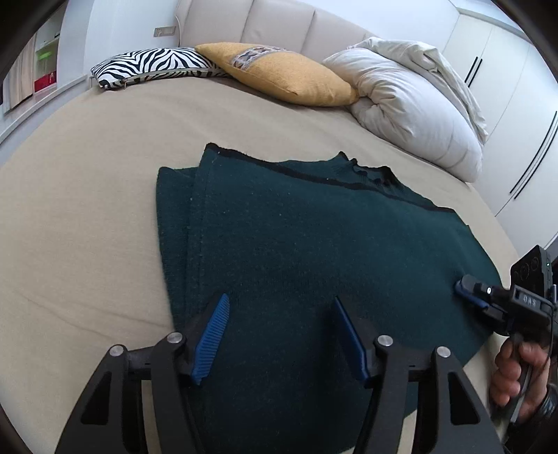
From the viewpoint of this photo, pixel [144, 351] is 6.9 cm away.
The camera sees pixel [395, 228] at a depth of 22.0 cm.
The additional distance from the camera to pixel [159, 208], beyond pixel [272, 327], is 2.4 cm.
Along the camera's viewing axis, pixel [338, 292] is 14.7 cm out.
